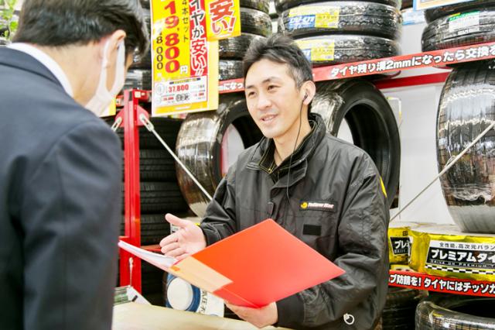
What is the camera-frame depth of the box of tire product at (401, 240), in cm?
274.8
